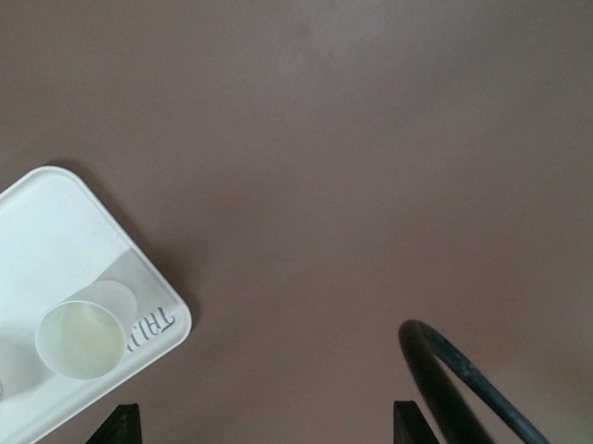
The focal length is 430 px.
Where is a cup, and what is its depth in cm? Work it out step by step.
Position in the image: (81, 335)
Edges: (44, 363), (136, 302)
Span in the image = sqrt((136 - 44)^2 + (363 - 302)^2) = 110 px
Real span ≈ 9.9 cm
Depth = focal length * real span / span in the image = 430 * 9.9 / 110 = 38.7 cm
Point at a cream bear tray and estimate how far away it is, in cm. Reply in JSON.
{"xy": [46, 239], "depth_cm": 41.9}
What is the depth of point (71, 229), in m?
0.42
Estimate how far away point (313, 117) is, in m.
0.42
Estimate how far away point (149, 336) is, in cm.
46.0
